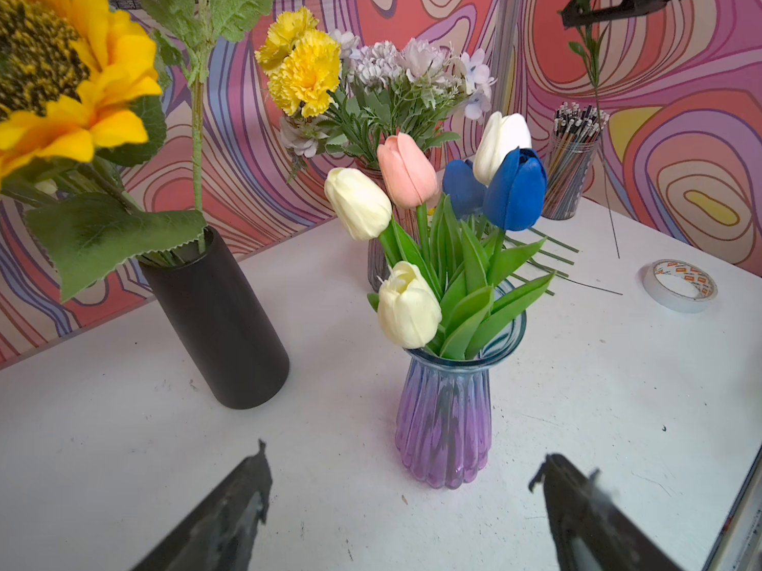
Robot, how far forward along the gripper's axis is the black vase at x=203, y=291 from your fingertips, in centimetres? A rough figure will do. 22 centimetres.
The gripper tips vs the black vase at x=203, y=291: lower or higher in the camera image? Lower.
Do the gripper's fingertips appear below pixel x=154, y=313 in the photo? Yes.
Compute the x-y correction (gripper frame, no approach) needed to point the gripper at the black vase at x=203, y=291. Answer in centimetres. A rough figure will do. Left 19 centimetres; down 6 centimetres.
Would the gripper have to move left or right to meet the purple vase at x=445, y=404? Right.
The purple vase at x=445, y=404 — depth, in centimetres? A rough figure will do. 28 centimetres.
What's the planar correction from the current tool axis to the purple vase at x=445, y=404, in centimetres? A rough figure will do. Right 4 centimetres; down 12 centimetres.
